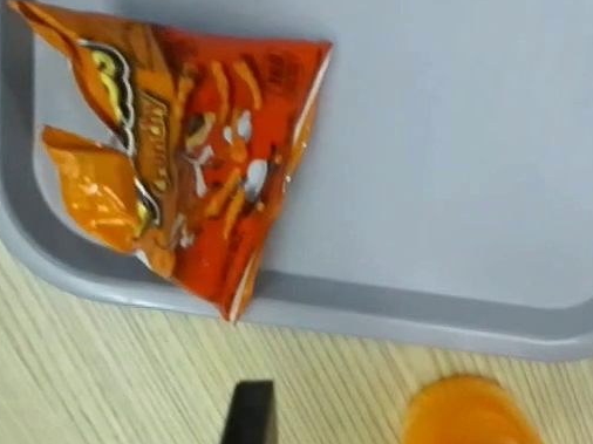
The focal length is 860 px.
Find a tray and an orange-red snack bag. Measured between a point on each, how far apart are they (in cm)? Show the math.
Tray: pixel (539, 26), depth ≈ 34.6 cm
Orange-red snack bag: pixel (200, 98), depth ≈ 30.2 cm
Difference across the image ≈ 13.6 cm
Depth difference = 34.6 - 30.2 = 4.4 cm
Distance = sqrt(difference across the image^2 + depth difference^2) = sqrt(13.6^2 + 4.4^2) = 14.3 cm
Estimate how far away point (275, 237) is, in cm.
37.8
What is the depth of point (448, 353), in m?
0.40
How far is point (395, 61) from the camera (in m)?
0.35
